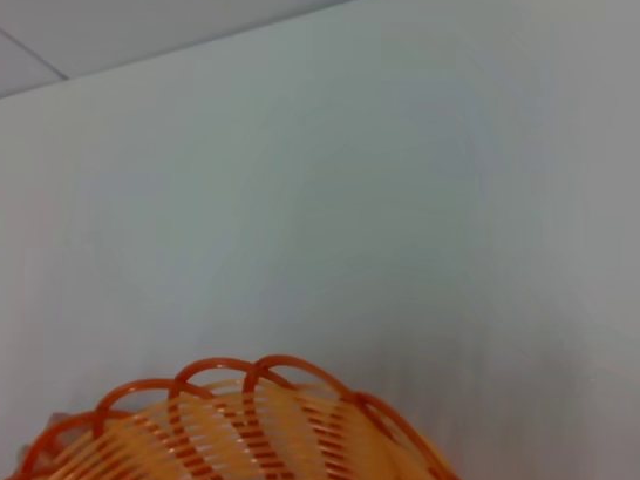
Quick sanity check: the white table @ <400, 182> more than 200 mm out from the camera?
yes

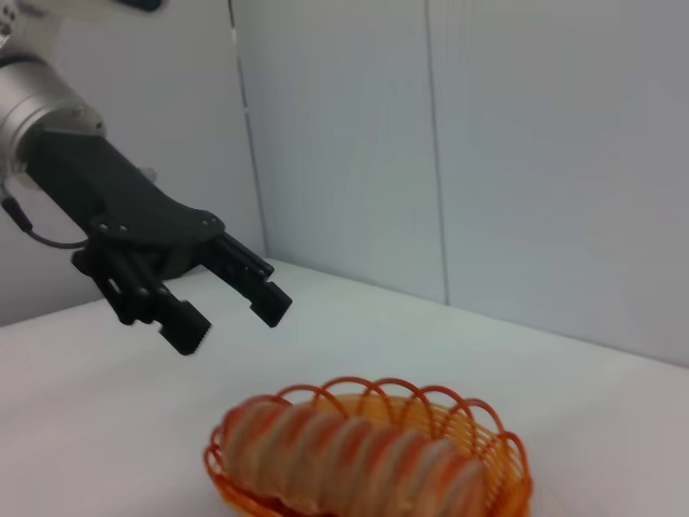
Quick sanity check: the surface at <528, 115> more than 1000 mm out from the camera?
no

